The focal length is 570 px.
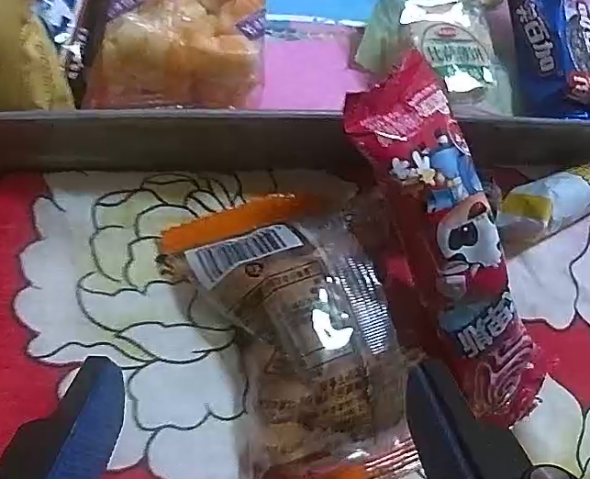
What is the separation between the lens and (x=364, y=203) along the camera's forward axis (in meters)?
0.160

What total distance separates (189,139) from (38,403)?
0.080 metres

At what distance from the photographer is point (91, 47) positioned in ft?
0.483

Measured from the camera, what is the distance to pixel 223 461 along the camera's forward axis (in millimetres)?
138

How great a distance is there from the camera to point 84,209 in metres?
0.150

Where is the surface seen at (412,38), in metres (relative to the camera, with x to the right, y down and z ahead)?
(0.040, -0.067, 0.180)

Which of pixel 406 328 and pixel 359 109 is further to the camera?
pixel 406 328

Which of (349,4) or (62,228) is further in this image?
(349,4)

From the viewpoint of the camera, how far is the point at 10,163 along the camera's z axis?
14.1 centimetres

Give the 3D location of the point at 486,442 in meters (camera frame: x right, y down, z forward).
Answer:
(0.033, 0.035, 0.088)

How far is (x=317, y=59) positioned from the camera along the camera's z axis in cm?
19.3

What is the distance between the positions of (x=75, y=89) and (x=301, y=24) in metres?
0.088

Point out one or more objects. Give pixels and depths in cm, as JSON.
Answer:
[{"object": "box", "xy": [189, 136], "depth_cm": 14.5}]

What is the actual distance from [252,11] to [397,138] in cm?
5.8

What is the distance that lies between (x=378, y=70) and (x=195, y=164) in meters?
0.077

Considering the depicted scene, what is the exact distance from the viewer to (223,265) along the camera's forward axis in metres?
0.144

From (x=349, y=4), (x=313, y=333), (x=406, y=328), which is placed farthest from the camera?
(x=349, y=4)

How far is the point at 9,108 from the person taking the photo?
12.8 cm
